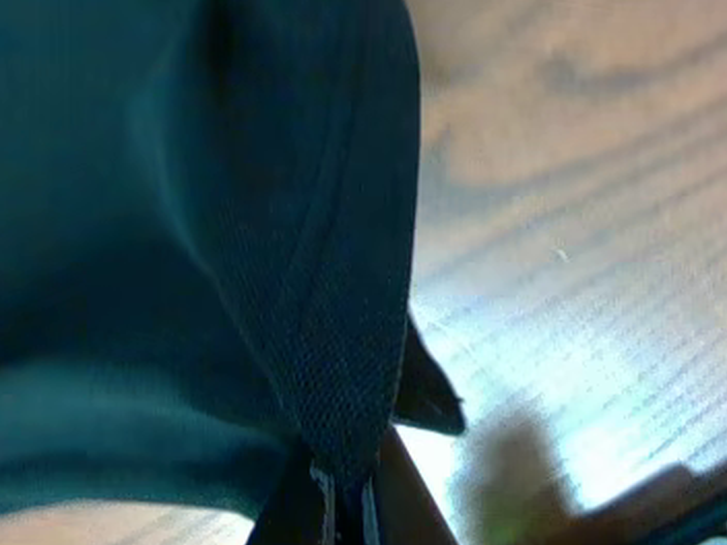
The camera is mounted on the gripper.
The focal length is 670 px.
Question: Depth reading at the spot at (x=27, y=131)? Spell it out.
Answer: thirty centimetres

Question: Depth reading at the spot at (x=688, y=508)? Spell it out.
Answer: thirty-two centimetres

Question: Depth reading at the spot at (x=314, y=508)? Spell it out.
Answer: seven centimetres

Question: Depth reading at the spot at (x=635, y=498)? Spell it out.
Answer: thirty-two centimetres

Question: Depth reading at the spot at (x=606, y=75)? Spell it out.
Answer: twenty-nine centimetres

